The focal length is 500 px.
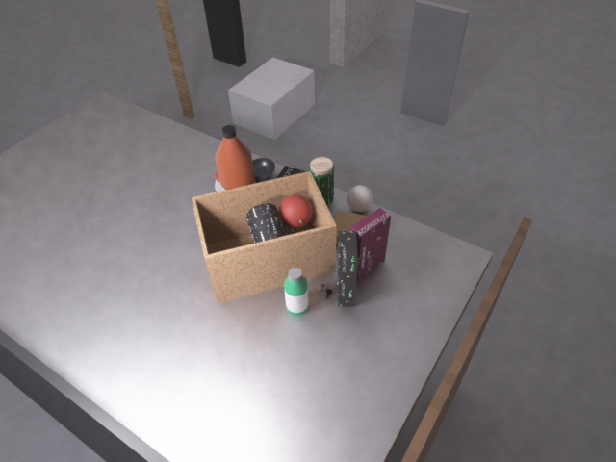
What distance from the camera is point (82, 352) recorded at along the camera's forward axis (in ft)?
3.661

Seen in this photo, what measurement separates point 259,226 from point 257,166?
40.6 cm

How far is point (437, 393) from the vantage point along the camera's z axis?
88.4 cm

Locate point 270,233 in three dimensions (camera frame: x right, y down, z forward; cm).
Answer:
(-8.6, 0.6, 116.0)

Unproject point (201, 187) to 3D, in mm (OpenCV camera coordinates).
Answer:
(-315, -130, 1480)

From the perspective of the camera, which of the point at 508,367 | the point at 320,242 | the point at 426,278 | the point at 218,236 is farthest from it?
the point at 508,367

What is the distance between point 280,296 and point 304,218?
0.651ft

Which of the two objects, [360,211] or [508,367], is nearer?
[360,211]

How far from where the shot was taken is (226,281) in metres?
1.148

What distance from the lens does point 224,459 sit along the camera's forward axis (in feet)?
3.126

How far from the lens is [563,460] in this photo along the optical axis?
5.330 ft

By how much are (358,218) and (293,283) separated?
0.331m

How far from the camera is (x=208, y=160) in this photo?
1564 mm

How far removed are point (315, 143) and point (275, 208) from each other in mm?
1645

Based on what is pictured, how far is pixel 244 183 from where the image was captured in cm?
122.3

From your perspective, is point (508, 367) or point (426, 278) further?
point (508, 367)

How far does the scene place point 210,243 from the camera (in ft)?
4.336

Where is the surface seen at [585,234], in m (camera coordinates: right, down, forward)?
(1.271, 0.015, 2.284)

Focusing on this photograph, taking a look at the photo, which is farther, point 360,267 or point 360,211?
point 360,211

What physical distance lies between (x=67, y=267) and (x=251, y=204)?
502 millimetres

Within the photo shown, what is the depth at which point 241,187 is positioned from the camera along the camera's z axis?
1223 millimetres

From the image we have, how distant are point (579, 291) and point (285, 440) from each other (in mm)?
1615

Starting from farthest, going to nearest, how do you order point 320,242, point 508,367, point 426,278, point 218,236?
point 508,367
point 218,236
point 426,278
point 320,242
